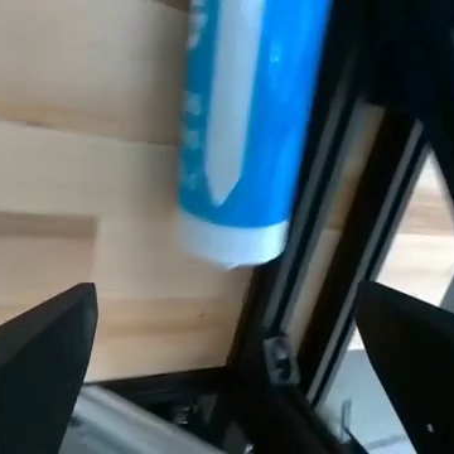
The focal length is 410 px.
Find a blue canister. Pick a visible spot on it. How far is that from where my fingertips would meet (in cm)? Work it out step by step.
Where the fingertips would meet: at (232, 298), depth ≈ 10.9 cm
Blue canister: at (256, 37), depth ≈ 12.3 cm
Ahead = object depth − fingertip depth = 12.3 − 10.9 = 1.4 cm
Right of the fingertips ≈ 0.9 cm
Down from the fingertips ≈ -7.7 cm
Total distance = √(ahead² + right² + down²) = √(1.4² + 0.9² + (-7.7)²) = 7.9 cm
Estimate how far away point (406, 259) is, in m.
0.233
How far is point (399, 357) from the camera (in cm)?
8.7
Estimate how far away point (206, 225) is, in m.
0.151
